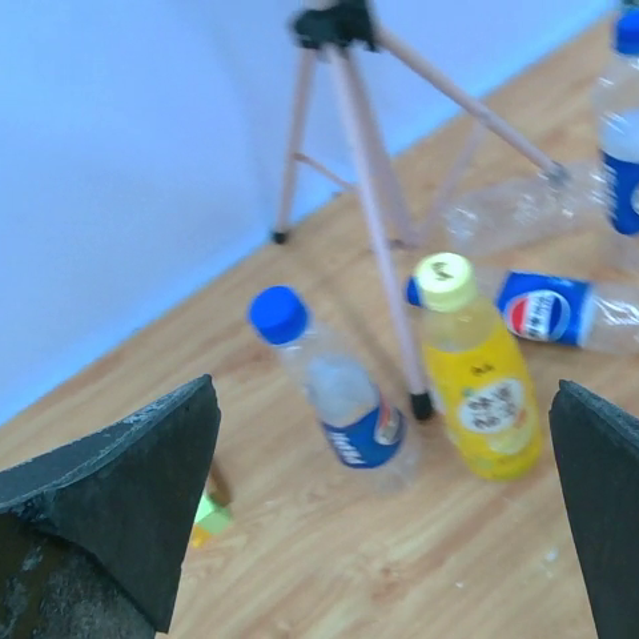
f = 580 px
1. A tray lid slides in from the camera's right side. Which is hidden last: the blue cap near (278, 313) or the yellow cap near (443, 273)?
the blue cap
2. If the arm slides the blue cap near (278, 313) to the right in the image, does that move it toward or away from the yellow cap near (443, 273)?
toward
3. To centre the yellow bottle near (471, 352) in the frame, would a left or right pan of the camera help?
right
